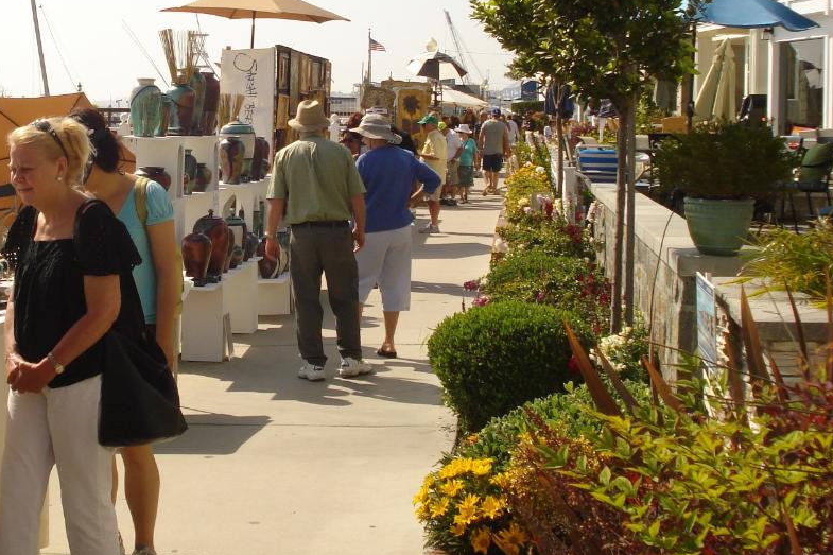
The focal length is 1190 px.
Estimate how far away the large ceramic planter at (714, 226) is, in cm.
559.8
